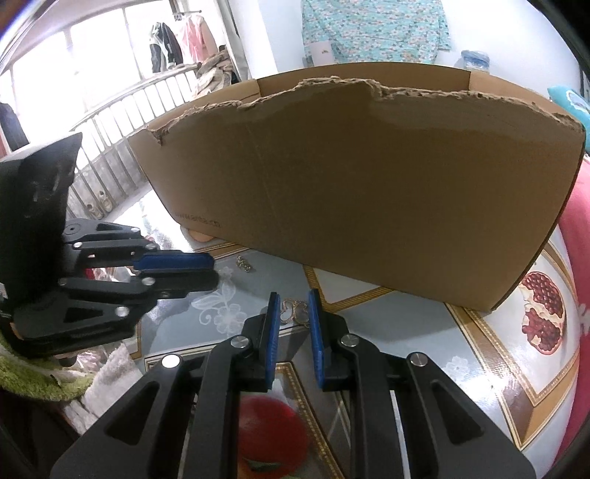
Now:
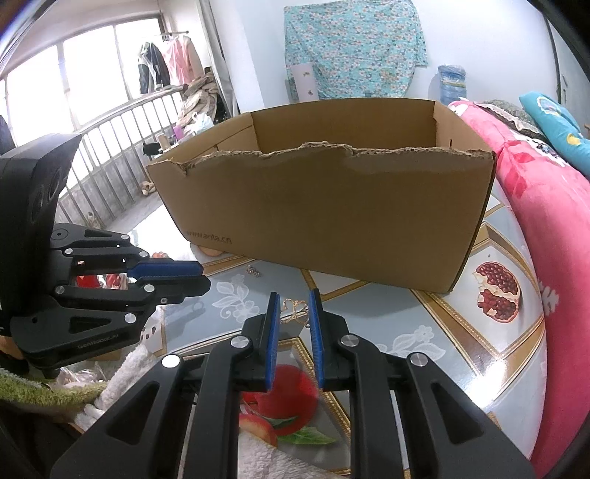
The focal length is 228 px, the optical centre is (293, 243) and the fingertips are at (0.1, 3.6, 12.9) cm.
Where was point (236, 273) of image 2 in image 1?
[224, 265]
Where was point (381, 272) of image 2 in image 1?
[411, 278]
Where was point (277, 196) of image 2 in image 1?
[273, 164]
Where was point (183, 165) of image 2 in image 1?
[157, 133]
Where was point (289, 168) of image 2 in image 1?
[284, 122]
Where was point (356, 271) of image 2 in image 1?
[377, 272]
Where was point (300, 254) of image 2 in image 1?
[304, 245]
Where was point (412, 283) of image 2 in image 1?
[450, 295]
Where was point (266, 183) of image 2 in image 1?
[257, 145]
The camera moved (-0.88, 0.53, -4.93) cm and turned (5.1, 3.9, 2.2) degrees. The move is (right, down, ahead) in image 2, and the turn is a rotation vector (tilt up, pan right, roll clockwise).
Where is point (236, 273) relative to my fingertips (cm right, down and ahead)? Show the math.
In image 1: (224, 265)
Lens distortion: small
Corrected for the turn = (224, 265) rotated by (-5.1, -3.9, -2.2) degrees = (207, 290)
Parallax in x = 207 - 236 = -29 px
Pixels from centre = 207 - 293 = -86 px
Depth = (focal length * move right - pixels from centre * move ahead) / parallax = (228 * (-0.88) - (-86) * (-4.93)) / (-29) = (-200.64 - 423.98) / (-29) = -624.62 / (-29) = 21.5 cm
Right of the camera: about -5.6 cm
Down from the camera: about 2.9 cm
From the fingertips = (right, down, depth) - fingertips = (-5.6, 2.9, 21.5) - (0.1, 3.6, 12.9) = (-5.7, -0.7, 8.6) cm
Would the fingertips close on that exact spot? no
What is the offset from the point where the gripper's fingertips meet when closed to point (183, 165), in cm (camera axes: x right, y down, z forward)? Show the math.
In image 1: (157, 133)
Lens distortion: too large to triangulate
Estimated depth: about 16.9 cm
Right of the camera: about -9.3 cm
Down from the camera: about -6.6 cm
From the fingertips = (right, down, depth) - fingertips = (-9.3, -6.6, 16.9) - (0.1, 3.6, 12.9) = (-9.4, -10.2, 4.0) cm
Would the fingertips close on that exact spot? no
